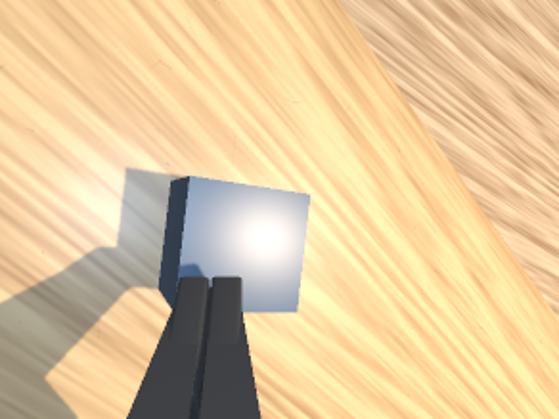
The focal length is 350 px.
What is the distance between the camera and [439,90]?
198 millimetres

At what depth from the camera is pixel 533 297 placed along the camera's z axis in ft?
0.788

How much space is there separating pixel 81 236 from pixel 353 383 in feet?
0.463

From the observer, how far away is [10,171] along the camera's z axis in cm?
10.4

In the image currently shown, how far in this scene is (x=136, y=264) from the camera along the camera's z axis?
4.87 inches

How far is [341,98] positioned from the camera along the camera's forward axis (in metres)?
0.166

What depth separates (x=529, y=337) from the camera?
0.786ft

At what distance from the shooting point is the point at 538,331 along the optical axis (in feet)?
0.801

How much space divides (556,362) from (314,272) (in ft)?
0.674

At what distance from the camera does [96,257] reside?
117 millimetres

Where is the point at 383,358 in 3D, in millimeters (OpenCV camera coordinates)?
(51, 76, 182)

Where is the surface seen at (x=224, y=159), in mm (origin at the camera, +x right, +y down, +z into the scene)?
(-23, -19, 140)
